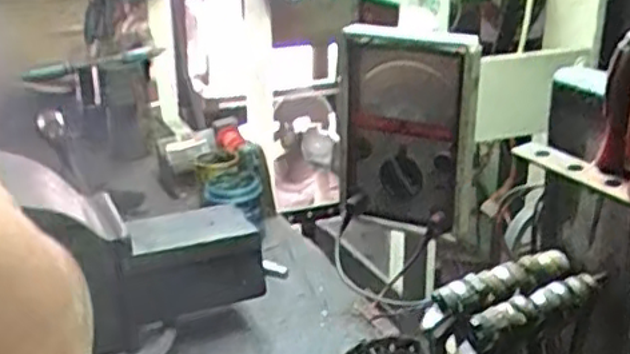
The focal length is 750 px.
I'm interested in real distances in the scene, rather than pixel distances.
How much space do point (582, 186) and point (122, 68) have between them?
1082mm

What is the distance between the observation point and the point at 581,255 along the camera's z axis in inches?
21.90

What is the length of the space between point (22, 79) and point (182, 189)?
23.95 inches

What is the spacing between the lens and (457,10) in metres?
1.127

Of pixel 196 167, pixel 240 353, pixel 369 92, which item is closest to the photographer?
pixel 369 92

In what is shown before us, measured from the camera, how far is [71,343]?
37.7cm

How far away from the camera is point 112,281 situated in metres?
0.914

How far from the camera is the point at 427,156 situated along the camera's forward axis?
688 mm

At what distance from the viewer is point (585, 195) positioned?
530mm

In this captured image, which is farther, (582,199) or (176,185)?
(176,185)

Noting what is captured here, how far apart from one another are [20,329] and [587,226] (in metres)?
0.385

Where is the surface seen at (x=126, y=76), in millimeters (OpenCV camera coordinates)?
(-365, -194, 1474)

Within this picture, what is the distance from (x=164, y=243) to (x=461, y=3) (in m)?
0.578

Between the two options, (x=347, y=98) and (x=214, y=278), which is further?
(x=214, y=278)

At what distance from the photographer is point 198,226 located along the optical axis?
952 mm

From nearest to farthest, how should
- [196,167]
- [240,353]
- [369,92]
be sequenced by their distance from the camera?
[369,92] → [240,353] → [196,167]

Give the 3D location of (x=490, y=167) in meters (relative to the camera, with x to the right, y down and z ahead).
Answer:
(0.152, -0.008, 0.647)

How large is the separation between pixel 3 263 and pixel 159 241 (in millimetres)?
583

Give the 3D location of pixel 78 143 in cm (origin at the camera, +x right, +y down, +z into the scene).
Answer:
(-60.6, -8.5, 195.4)

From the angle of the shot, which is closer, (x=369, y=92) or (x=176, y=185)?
(x=369, y=92)

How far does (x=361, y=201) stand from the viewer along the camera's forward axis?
0.713 meters

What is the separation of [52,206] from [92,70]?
0.697 meters

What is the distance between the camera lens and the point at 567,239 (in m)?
0.569
